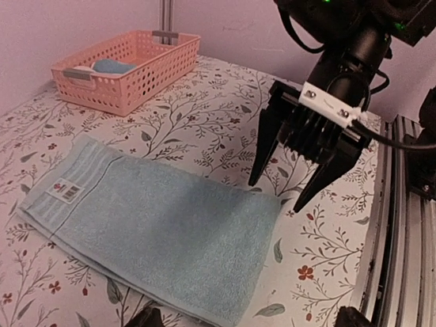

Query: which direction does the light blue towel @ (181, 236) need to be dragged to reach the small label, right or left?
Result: left
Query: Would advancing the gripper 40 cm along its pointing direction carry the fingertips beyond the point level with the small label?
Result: yes
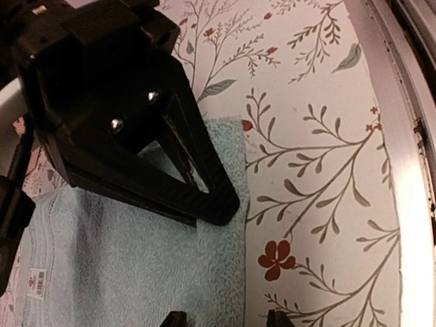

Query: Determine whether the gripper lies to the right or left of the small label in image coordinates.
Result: right
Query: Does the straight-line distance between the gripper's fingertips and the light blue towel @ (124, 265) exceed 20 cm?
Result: no
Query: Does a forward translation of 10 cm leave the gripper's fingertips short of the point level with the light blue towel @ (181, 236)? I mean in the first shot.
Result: yes
